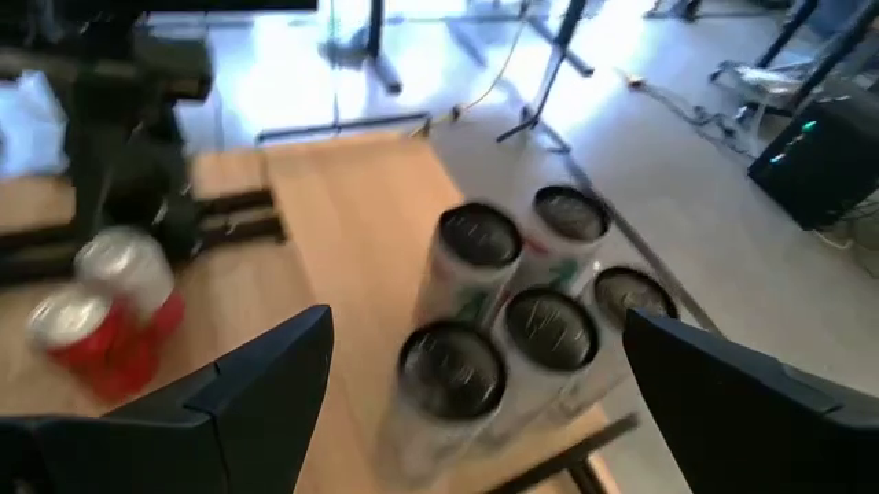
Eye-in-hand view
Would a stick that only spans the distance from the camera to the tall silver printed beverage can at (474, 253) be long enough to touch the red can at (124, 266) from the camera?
no

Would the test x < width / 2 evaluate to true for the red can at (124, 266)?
yes

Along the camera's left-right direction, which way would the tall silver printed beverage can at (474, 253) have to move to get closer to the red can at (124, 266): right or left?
left

